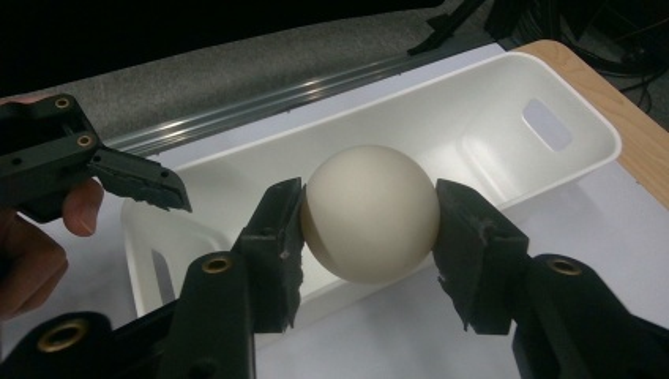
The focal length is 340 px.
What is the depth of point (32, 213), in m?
0.151
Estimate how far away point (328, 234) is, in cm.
9.1
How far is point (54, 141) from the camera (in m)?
0.138
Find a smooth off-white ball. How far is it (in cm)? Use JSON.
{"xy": [370, 206], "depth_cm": 8.9}
